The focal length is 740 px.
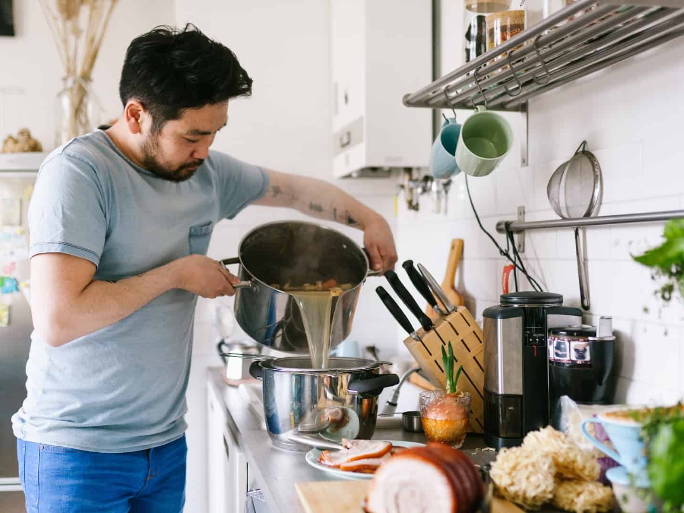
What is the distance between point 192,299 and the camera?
1.64 m

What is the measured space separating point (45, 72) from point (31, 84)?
0.27ft

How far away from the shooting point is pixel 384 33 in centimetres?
243

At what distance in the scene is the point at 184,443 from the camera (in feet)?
5.50

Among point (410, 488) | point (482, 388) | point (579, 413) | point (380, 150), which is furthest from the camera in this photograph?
point (380, 150)

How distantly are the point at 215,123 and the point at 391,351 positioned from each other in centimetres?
173

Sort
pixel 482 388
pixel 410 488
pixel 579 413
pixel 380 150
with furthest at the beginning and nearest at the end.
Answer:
pixel 380 150, pixel 482 388, pixel 579 413, pixel 410 488

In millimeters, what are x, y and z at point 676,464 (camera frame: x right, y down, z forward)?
(319, 198, 720)

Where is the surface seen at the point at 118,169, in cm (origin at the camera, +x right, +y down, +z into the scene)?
(-45, -18, 147)

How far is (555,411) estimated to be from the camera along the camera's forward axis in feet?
4.57

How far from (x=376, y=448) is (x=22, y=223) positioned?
6.44ft

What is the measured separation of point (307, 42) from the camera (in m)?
2.97

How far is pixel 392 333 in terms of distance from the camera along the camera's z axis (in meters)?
3.03

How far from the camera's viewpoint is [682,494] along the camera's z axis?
0.72 meters

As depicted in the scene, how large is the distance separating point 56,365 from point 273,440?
0.47m

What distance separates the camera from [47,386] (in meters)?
1.46

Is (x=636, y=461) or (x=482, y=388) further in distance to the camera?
(x=482, y=388)

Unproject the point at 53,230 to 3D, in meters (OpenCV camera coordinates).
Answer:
(-0.52, -0.05, 1.30)

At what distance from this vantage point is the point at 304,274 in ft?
6.04

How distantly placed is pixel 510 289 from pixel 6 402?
1945mm

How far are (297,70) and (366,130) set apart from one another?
694 millimetres

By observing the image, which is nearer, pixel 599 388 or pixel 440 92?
pixel 599 388

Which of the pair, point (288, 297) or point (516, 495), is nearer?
point (516, 495)
